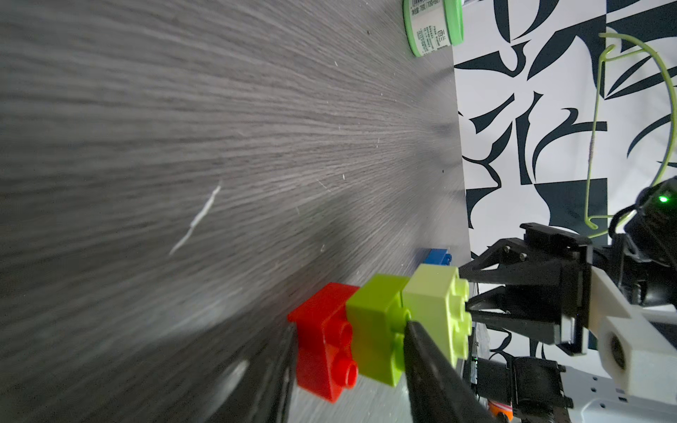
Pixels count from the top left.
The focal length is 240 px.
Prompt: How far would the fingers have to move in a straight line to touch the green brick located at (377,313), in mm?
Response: roughly 21mm

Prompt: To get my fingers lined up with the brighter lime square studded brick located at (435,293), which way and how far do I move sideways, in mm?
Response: right: 36mm

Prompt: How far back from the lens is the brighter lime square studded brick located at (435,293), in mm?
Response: roughly 92mm

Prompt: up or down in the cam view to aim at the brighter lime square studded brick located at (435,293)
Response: up

